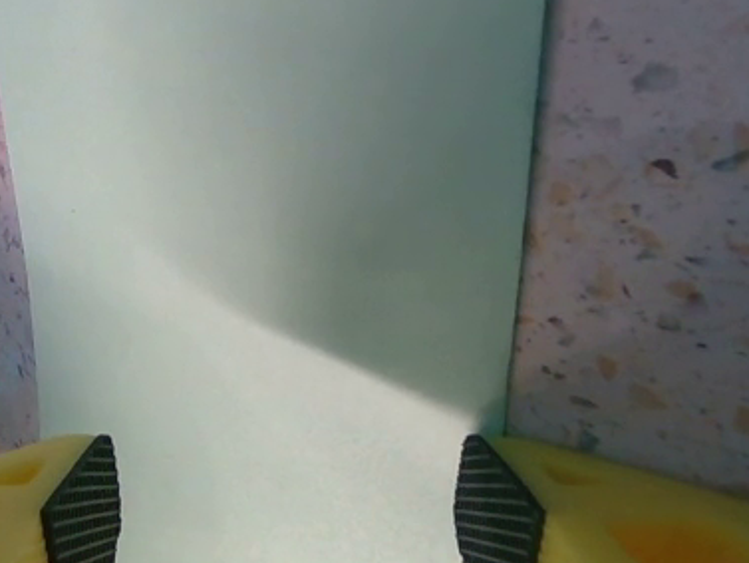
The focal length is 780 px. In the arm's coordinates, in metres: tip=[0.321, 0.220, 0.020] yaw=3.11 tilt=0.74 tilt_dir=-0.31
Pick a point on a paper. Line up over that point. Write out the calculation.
Paper: at (269, 50)
Spot straight below the gripper: (362, 420)
Gap right in the picture ≈ -0.015 m
Gap up in the picture ≈ 0.048 m
Picture right, in the arm's axes = (cos(yaw), sin(yaw)) = (cos(3.11), sin(3.11)) = (-1.000, 0.032)
Picture up, in the arm's axes = (-sin(yaw), cos(yaw)) = (-0.032, -1.000)
Move = gap right × picture right + gap up × picture up = -0.015 × (-1.000, 0.032) + 0.048 × (-0.032, -1.000) = (0.013, -0.048) m
Target = tip + move = (0.321, 0.220) + (0.013, -0.048) = (0.334, 0.172) m
Distance to move = √(0.013² + (-0.048)²) = 0.050 m
Lined up before the move (within 0.02 m)? 0.050 ≥ 0.02, so no
